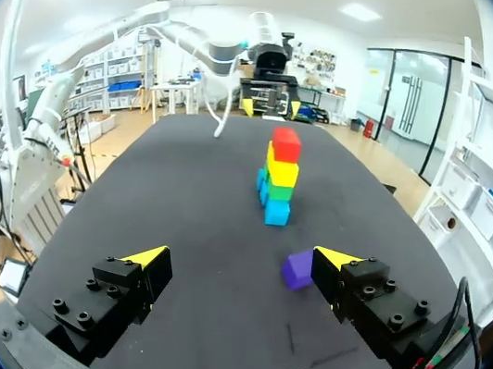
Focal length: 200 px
width of the blue cube seen at <276, 208> in scene ... 3 cm.
farthest of the purple cube seen at <297, 265> and the red cube seen at <284, 139> ... The red cube.
lens-to-blue cube seen at <276, 208> distance ... 27 cm.
